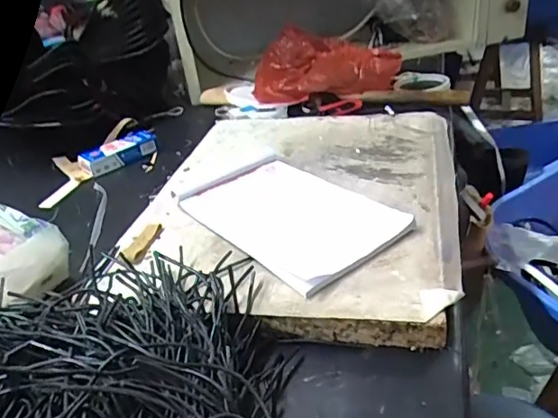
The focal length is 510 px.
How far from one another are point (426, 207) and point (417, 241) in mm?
59

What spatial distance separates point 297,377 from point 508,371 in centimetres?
101.5

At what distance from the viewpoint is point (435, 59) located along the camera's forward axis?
1033 millimetres

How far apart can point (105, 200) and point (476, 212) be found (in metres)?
0.44

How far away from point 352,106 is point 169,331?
51.5 centimetres

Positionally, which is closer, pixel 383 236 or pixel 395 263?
pixel 395 263

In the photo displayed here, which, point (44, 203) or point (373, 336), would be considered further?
point (44, 203)

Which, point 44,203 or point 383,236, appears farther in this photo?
point 44,203

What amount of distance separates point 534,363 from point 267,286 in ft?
3.24

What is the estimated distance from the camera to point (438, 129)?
641 mm

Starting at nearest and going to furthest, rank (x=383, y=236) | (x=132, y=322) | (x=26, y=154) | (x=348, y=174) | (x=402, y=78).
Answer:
(x=132, y=322) → (x=383, y=236) → (x=348, y=174) → (x=26, y=154) → (x=402, y=78)

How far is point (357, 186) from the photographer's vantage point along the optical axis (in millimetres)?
528

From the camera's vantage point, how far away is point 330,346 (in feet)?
1.23

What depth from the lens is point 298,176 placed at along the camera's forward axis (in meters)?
0.56

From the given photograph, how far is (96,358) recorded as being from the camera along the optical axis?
32.2 centimetres

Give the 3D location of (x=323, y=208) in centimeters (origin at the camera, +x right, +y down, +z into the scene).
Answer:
(4.6, 0.0, 54.0)

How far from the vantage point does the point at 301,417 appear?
33.2 centimetres

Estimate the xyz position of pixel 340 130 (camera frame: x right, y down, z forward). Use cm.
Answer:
(7.9, -10.2, 66.3)

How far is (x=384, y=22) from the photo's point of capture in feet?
3.65

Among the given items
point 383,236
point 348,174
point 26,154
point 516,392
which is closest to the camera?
point 383,236

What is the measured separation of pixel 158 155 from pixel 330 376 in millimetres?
468

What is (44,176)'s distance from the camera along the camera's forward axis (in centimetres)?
71.0

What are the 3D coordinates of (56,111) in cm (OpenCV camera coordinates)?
(-31.0, -13.6, 71.7)
